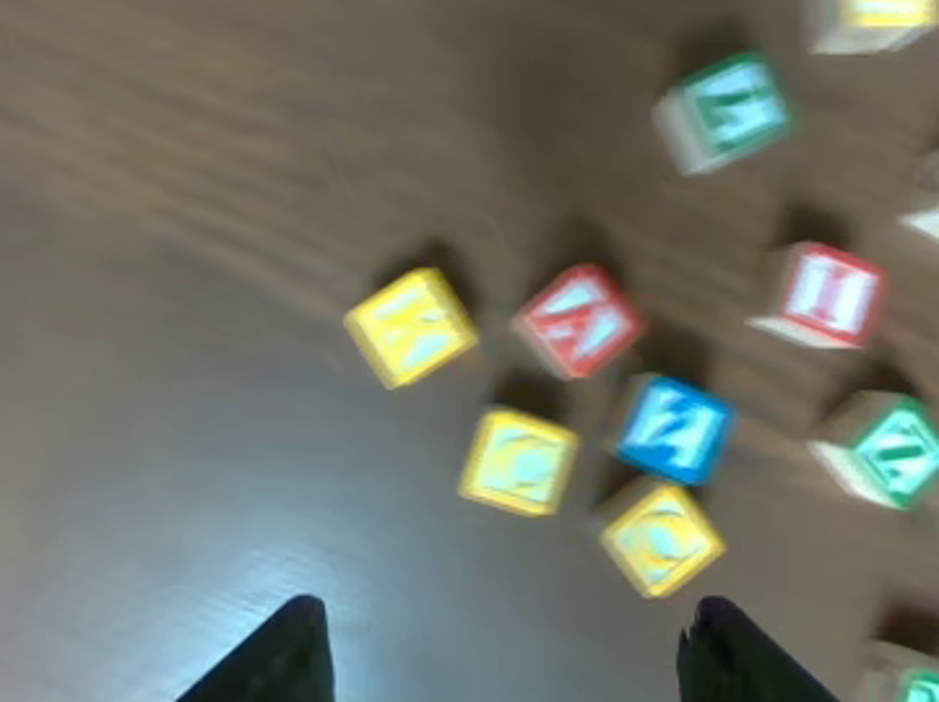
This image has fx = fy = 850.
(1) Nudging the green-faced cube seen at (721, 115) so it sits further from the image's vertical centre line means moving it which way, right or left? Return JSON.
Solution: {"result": "right"}
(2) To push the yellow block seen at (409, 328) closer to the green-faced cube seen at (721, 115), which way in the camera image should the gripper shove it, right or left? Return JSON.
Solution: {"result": "right"}
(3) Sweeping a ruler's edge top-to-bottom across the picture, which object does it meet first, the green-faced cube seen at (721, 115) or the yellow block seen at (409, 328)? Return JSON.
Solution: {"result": "the green-faced cube"}
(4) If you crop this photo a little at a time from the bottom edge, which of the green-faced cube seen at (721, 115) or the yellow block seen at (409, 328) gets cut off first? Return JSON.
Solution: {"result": "the yellow block"}
